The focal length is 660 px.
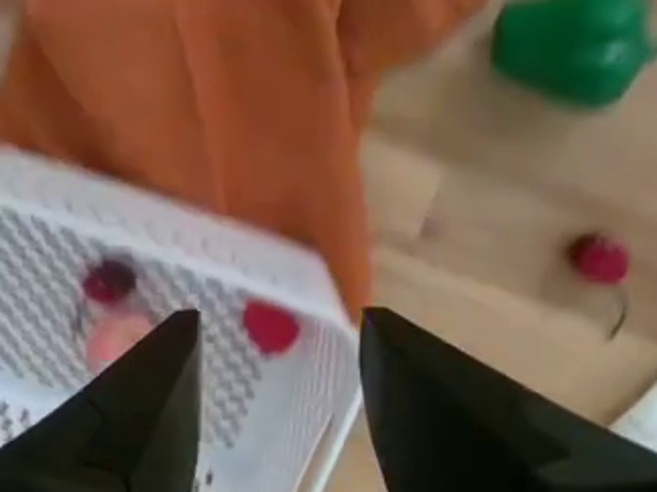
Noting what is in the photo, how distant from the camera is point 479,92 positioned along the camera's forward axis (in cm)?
29.2

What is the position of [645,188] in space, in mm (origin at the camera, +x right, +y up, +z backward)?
(134, 25, -305)

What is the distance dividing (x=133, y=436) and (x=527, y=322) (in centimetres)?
28.2

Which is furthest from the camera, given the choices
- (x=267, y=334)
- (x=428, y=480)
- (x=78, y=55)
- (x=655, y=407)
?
(x=655, y=407)

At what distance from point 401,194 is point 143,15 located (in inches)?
5.36

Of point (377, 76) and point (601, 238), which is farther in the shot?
point (601, 238)

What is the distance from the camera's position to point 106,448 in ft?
0.197

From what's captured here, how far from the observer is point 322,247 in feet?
0.976

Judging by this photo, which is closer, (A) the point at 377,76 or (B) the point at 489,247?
(A) the point at 377,76

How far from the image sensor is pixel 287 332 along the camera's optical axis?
0.994ft

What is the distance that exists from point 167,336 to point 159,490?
0.085 ft

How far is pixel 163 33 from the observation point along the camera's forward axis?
0.263m

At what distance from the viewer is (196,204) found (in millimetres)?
293

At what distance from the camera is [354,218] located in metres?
0.294

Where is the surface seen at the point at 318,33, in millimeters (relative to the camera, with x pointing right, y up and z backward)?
(-5, 86, -265)

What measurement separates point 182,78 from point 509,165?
147 mm

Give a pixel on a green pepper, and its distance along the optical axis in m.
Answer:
[574, 41], 0.248 m

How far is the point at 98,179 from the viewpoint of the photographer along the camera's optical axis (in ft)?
0.921
